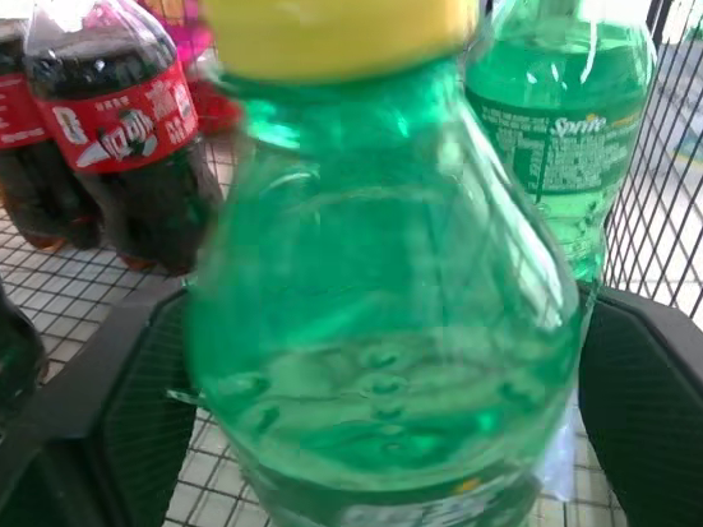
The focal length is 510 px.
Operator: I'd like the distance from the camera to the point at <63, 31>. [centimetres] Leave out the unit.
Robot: 19.9
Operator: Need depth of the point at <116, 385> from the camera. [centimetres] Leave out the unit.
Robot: 5.9
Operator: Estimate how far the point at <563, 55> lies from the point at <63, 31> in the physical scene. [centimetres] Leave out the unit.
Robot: 18.9
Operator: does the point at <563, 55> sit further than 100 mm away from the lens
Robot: yes
